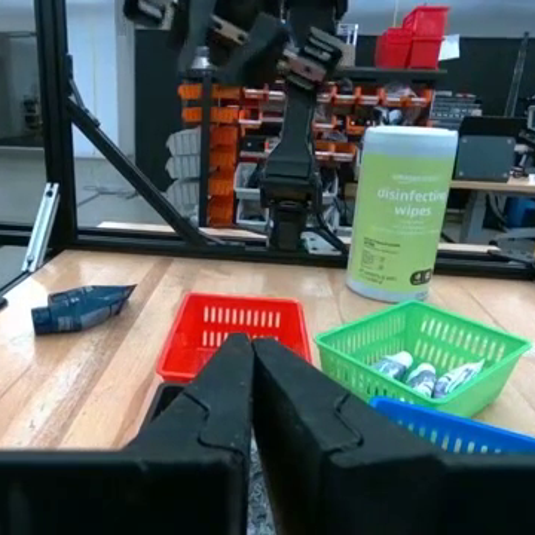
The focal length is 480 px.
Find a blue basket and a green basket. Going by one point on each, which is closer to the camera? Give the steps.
Blue basket: at (462, 436), depth ≈ 29.6 cm
Green basket: at (446, 341), depth ≈ 46.3 cm
Compare the depths: 29.6 < 46.3
Answer: blue basket
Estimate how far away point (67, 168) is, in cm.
77.4
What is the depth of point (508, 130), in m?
2.145
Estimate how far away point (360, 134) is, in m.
2.265
